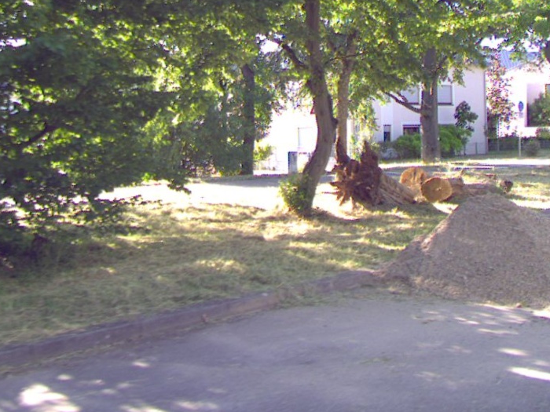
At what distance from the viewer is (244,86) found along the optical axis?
33.8 meters

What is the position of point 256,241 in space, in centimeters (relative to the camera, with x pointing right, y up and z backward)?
(-26, -42, -1009)

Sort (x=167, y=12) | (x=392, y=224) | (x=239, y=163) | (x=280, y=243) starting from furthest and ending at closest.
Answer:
(x=239, y=163)
(x=392, y=224)
(x=280, y=243)
(x=167, y=12)

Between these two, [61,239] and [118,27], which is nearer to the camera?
[118,27]

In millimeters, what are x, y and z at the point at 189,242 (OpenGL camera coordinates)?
(-1102, -451, -9936)

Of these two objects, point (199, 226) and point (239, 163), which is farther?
point (239, 163)

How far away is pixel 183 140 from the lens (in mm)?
26987

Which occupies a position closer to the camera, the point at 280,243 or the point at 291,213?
the point at 280,243

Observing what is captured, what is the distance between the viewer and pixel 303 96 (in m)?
43.8

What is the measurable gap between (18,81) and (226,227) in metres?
4.93

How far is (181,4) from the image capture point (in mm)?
9114

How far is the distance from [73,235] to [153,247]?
3.38ft

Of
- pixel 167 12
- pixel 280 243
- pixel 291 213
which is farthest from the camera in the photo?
pixel 291 213

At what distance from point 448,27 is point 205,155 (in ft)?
49.8

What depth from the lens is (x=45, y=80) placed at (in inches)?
305

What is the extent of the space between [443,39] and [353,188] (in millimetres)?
3026

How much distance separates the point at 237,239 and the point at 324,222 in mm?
2351

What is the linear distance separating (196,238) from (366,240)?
2.18 m

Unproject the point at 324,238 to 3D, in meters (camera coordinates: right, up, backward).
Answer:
(0.61, -0.40, -10.26)

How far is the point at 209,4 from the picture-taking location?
30.0 feet

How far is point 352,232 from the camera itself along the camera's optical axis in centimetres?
1114

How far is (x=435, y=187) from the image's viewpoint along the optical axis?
1500cm

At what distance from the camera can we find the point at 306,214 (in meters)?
13.4
